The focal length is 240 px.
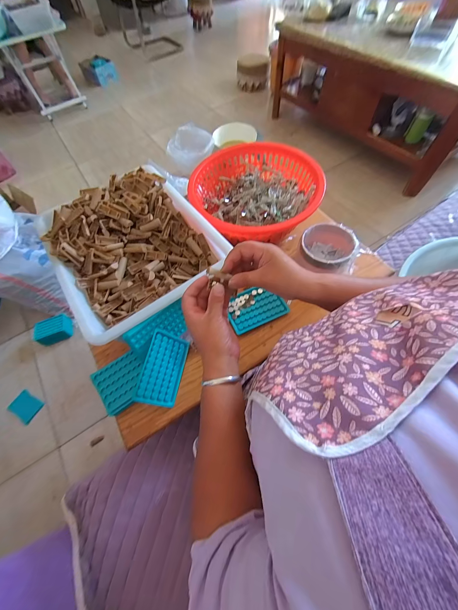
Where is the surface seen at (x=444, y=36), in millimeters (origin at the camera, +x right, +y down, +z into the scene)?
(985, -1228, 1104)

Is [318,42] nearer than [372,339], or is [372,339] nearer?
[372,339]

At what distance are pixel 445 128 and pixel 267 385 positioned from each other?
1.541 m

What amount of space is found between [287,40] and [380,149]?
2.828ft

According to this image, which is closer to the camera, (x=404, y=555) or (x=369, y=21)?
(x=404, y=555)

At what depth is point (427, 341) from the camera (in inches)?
6.72

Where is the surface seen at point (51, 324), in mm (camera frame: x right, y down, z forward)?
(-799, 90, 1087)

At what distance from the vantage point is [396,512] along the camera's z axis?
0.350ft

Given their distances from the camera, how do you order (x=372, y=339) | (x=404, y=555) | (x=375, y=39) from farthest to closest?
(x=375, y=39)
(x=372, y=339)
(x=404, y=555)

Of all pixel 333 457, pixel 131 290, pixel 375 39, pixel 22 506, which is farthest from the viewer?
pixel 375 39

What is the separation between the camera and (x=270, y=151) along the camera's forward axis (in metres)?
0.659

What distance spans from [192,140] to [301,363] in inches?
31.66

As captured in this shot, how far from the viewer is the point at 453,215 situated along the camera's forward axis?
0.755 m

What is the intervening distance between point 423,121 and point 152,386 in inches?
69.28

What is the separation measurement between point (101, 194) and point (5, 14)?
215.1 cm

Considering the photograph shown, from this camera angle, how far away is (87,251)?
0.516 meters

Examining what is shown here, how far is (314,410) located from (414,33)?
6.148 feet

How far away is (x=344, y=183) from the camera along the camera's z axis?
1496 millimetres

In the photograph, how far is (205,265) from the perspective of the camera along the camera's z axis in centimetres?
54.0

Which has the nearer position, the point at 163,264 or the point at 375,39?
the point at 163,264

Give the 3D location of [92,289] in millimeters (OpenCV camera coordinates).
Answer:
(-293, -33, 518)

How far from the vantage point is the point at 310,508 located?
0.129 metres

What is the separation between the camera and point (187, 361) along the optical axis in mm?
519
